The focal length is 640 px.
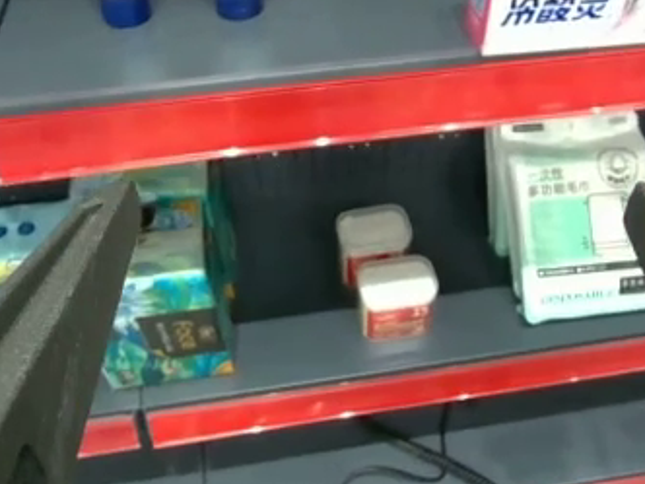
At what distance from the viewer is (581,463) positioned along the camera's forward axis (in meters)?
0.98

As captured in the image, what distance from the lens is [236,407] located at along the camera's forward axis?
26.07 inches

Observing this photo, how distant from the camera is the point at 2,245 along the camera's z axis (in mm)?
687

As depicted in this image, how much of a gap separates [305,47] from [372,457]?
744 millimetres

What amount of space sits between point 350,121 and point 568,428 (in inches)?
32.18

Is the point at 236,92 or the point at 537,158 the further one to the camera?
the point at 537,158

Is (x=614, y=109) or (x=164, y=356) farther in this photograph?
(x=164, y=356)

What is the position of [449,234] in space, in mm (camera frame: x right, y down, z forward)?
(164, -10, 807)

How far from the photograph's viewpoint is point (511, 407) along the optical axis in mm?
1035

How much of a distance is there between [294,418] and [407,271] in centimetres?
19.7

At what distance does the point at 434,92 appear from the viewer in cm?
39.3

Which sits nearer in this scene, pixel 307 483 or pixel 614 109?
pixel 614 109

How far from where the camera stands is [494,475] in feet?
3.19

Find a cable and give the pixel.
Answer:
(455, 467)

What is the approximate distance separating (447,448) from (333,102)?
0.76m

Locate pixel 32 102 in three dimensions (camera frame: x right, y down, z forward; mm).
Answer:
(-169, -82, 371)

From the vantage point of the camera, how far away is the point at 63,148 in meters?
0.38

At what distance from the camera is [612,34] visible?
0.39 meters
